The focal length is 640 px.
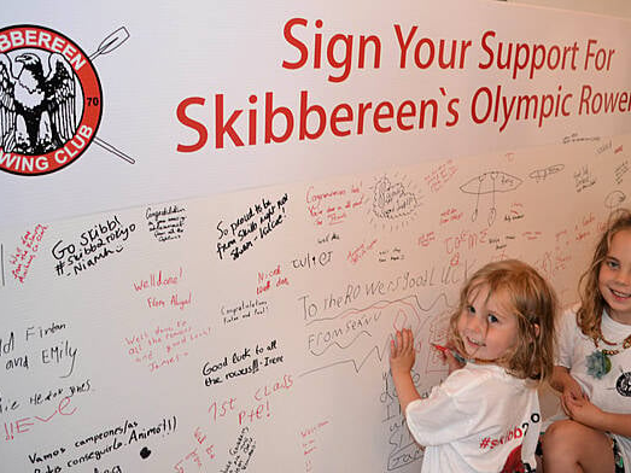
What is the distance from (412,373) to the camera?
1.80 meters

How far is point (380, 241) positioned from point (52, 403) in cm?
83

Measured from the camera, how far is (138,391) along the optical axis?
49.6 inches

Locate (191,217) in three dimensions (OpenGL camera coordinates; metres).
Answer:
(-0.24, 0.04, -1.25)

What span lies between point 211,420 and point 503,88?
1.19 meters

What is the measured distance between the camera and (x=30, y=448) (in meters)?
1.15

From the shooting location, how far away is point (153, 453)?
1.31m

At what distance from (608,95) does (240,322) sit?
1600 mm

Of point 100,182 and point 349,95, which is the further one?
point 349,95

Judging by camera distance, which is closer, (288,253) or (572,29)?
(288,253)

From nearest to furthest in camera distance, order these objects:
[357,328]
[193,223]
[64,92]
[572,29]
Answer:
1. [64,92]
2. [193,223]
3. [357,328]
4. [572,29]

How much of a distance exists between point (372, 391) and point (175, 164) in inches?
33.5

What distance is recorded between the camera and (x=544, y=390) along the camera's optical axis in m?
2.34

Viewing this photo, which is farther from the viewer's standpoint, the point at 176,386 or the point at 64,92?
the point at 176,386

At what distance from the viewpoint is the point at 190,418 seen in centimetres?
135

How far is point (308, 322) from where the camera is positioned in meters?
1.51

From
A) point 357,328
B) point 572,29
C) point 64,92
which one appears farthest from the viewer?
point 572,29

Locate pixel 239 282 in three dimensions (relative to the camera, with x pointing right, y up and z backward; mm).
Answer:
(-161, -99, -1359)

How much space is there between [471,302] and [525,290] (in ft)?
0.45

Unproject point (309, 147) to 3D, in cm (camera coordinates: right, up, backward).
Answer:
(-1, 19, -139)

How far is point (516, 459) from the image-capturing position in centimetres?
159

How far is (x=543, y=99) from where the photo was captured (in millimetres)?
1936

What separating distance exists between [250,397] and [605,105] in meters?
1.61
